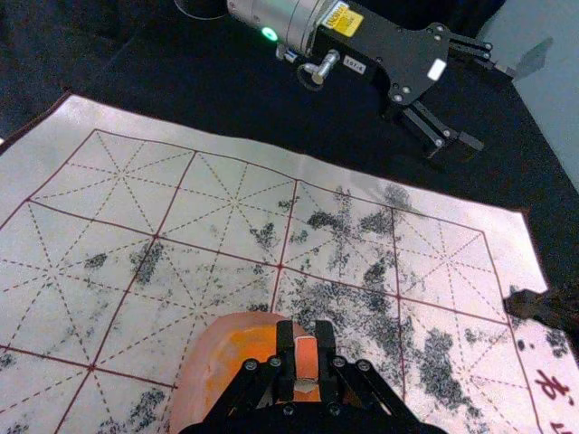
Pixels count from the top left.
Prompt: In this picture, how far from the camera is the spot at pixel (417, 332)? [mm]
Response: 270 mm.

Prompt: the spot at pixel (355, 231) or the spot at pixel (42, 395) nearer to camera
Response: The spot at pixel (42, 395).

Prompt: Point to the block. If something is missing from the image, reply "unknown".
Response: (308, 358)

